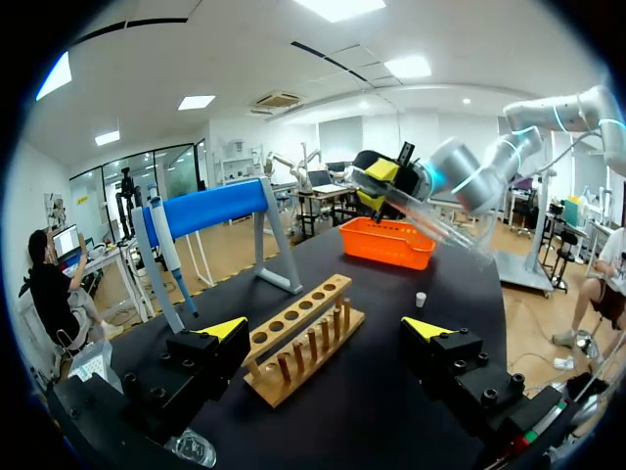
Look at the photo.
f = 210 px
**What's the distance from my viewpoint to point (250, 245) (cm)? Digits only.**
298.7

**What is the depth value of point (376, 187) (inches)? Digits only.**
8.8

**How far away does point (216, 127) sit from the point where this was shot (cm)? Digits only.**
381.4

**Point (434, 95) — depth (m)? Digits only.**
2.805

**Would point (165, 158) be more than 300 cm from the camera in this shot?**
Yes

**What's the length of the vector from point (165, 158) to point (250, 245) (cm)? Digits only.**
400.1

